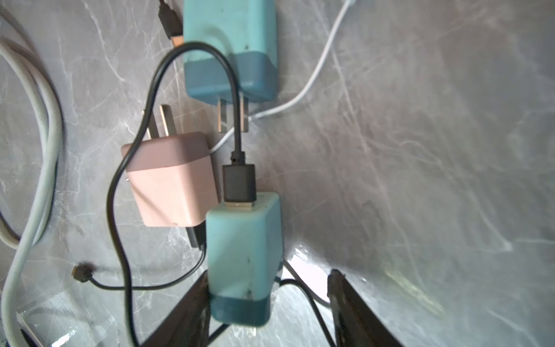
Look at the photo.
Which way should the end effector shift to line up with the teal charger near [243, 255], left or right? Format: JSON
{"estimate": "left"}
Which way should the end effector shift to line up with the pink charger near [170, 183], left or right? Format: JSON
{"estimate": "left"}
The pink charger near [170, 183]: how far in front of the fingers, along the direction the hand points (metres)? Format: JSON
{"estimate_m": 0.022}
